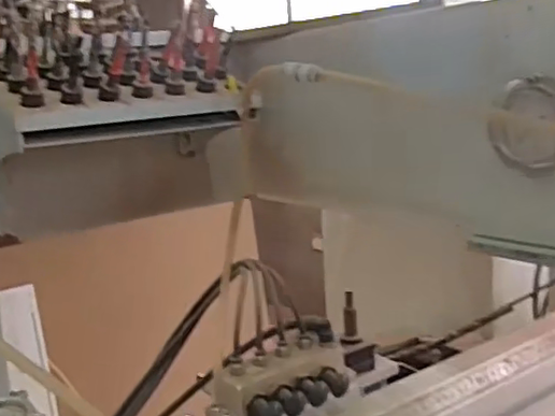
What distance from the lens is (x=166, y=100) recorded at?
61.0 cm

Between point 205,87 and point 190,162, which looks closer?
point 205,87

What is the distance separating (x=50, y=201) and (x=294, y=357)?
0.321m

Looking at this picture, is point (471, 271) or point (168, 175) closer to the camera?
point (168, 175)

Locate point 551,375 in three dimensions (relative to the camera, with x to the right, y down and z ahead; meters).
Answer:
(0.282, 0.173, 0.696)

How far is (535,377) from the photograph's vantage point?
2.225 ft

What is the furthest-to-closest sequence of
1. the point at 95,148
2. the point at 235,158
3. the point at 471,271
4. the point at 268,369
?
the point at 471,271
the point at 235,158
the point at 95,148
the point at 268,369

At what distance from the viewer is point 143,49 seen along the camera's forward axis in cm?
64.9

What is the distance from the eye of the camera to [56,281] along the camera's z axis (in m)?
1.655

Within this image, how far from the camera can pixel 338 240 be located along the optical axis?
138.3 centimetres

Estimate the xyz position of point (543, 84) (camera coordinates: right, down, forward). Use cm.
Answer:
(20.1, -9.4, 50.7)

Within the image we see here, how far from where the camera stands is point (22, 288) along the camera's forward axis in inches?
64.39

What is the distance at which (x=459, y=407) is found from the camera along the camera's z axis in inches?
24.13

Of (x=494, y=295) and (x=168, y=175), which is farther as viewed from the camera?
(x=494, y=295)

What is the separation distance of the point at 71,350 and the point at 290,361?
128.9 cm

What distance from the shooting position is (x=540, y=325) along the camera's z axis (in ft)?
2.455

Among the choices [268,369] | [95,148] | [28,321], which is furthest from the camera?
[28,321]

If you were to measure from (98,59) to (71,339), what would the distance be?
1.244 meters

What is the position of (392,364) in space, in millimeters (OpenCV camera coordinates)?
(161, 222, 939)

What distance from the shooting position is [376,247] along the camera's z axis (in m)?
1.219

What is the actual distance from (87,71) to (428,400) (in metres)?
0.436

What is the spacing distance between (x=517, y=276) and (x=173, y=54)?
0.800m

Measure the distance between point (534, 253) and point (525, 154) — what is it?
0.078 meters
